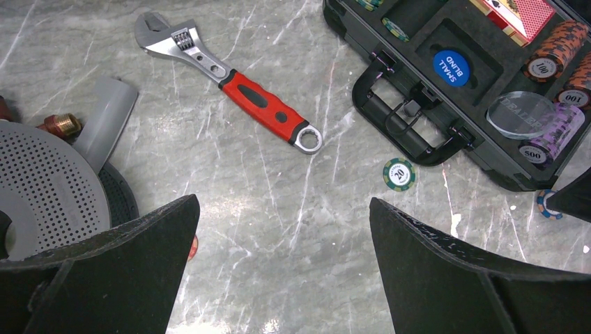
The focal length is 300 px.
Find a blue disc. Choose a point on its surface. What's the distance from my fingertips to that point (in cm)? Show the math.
Where the fingertips would meet: at (282, 204), depth ~ 14.9 cm
Blue disc: at (450, 64), depth ~ 35.4 cm
Ahead = object depth - fingertip depth = 35.4 - 14.9 = 20.5 cm
Right of the fingertips ~ 19.1 cm
Down from the fingertips ~ -14.2 cm
Straight-line distance = sqrt(ahead**2 + right**2 + down**2) = sqrt(20.5**2 + 19.1**2 + (-14.2)**2) = 31.4 cm
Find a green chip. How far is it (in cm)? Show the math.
Position in the image: (398, 170)
Opposite edges: (387, 162), (411, 186)
Apparent size = sqrt((411 - 387)**2 + (186 - 162)**2) = 34 px
Actual size ~ 4.0 cm
Depth = focal length * actual size / apparent size = 300 * 4.0 / 34 = 35.3 cm
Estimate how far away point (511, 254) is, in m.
0.361
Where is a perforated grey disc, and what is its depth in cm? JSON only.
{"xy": [52, 193], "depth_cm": 24.8}
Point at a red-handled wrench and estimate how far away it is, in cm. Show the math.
Position in the image: (169, 42)
Opposite edges: (139, 17), (319, 132)
Apparent size = sqrt((319 - 139)**2 + (132 - 17)**2) = 214 px
Actual size ~ 24.5 cm
Depth = focal length * actual size / apparent size = 300 * 24.5 / 214 = 34.3 cm
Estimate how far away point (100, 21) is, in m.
0.348
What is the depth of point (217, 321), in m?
0.308
